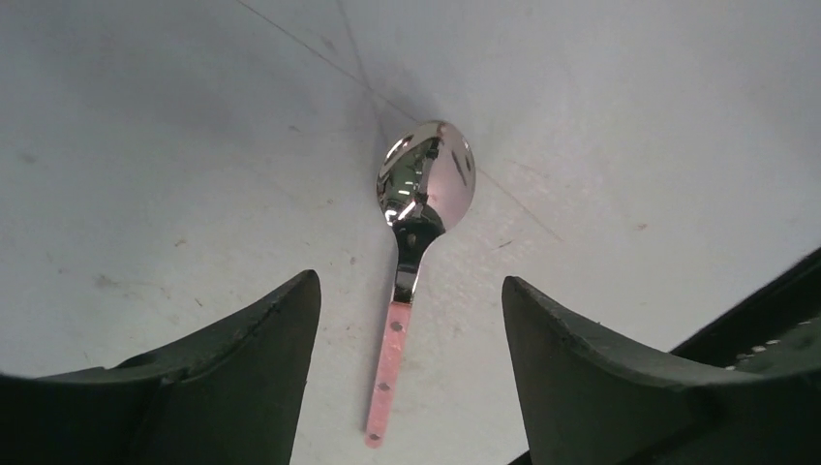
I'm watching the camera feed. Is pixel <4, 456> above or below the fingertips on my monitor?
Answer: Below.
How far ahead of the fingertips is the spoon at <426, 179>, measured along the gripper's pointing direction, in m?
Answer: 0.043 m.
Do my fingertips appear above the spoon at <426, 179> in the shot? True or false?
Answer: False.
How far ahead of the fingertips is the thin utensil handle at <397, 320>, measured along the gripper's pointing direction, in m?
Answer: 0.021 m.
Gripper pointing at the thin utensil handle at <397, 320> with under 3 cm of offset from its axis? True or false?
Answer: False.
